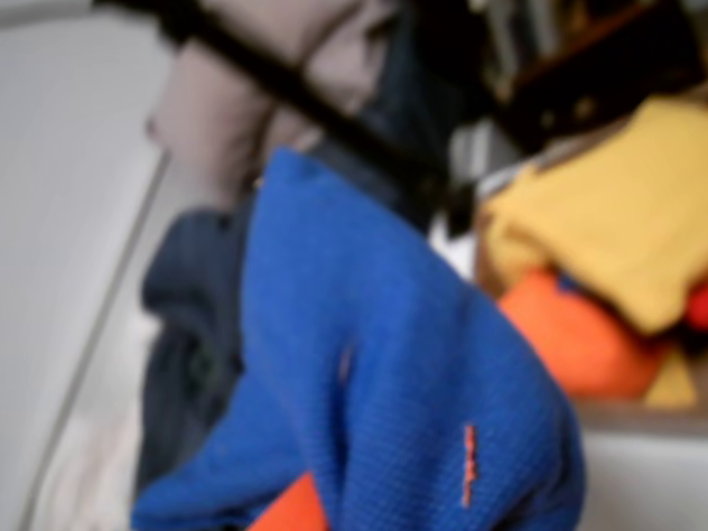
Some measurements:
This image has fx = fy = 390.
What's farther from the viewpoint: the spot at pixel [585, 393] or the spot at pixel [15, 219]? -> the spot at pixel [15, 219]
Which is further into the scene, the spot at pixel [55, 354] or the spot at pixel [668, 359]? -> the spot at pixel [55, 354]
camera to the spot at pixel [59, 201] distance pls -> 89.8 cm
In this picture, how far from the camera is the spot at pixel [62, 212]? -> 90.2 cm
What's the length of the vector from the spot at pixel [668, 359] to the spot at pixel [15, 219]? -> 114.6 cm
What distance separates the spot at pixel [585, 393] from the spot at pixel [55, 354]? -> 111.4 cm
